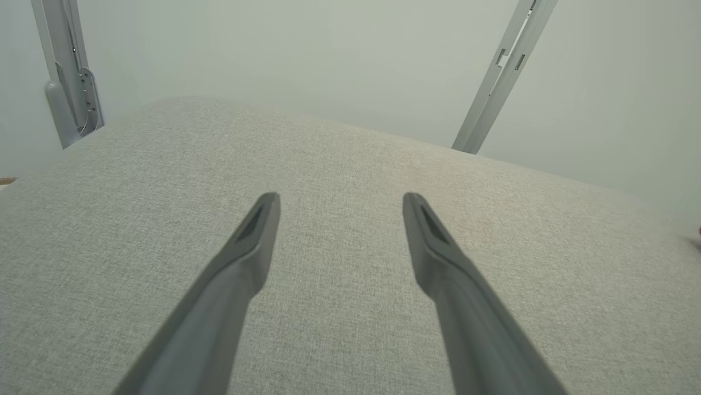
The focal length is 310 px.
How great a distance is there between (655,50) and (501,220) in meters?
0.69

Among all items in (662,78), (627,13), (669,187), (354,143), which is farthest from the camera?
(669,187)

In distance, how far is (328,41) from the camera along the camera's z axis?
0.67 meters

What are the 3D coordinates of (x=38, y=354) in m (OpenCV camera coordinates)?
(-0.174, 0.089, 0.155)

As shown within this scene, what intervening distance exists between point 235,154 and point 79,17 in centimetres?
70.6

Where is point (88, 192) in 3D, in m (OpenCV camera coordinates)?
(-0.228, -0.004, 0.247)

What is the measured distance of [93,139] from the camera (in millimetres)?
322

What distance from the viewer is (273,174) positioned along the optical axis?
0.32 meters

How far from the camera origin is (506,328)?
6.3 cm

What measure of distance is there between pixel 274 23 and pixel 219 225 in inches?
22.77

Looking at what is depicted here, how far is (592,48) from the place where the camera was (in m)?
0.67

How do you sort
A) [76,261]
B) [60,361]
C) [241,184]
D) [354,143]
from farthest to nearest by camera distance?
[354,143] > [241,184] > [76,261] > [60,361]

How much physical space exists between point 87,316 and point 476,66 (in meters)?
0.79

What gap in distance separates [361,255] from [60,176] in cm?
28.6

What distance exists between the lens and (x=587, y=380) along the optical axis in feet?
0.73

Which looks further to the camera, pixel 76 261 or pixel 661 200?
pixel 661 200

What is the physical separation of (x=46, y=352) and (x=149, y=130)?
0.864ft

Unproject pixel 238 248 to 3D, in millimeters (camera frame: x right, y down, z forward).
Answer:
(-29, 13, 78)

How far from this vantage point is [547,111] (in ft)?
2.48

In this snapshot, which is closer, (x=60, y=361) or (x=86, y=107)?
(x=60, y=361)

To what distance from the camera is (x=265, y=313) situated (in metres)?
0.20

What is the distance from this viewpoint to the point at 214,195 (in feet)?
0.90

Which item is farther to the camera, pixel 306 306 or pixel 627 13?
pixel 627 13
